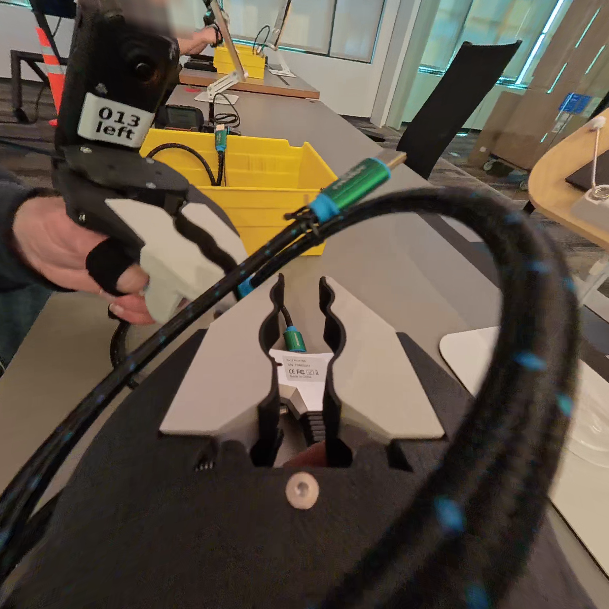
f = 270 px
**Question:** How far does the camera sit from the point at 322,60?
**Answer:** roughly 4040 mm

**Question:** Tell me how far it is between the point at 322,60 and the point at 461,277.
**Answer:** roughly 5104 mm

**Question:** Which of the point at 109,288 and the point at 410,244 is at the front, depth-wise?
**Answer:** the point at 109,288

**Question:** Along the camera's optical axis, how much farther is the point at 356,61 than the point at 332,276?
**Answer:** roughly 3779 mm

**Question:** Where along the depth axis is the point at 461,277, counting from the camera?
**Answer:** roughly 418 mm

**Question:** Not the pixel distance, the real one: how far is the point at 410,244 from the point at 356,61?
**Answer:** roughly 5201 mm

